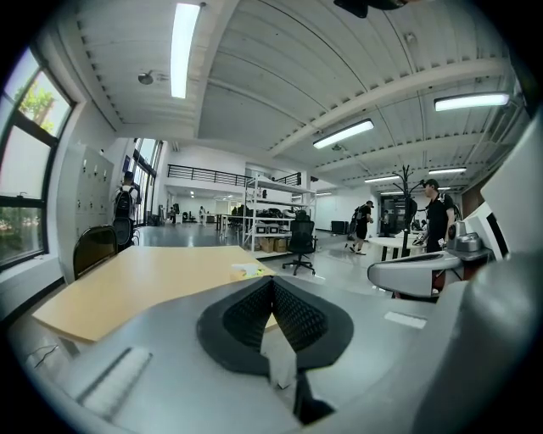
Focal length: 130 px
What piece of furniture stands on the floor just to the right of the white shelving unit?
A black office chair
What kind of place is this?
It is a large indoor workspace with a white ceiling, strip lights and tall windows on the left.
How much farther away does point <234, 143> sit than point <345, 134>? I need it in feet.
3.2 ft
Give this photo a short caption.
Gripper view of a bright, open workspace
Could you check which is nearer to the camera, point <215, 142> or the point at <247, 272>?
the point at <247, 272>
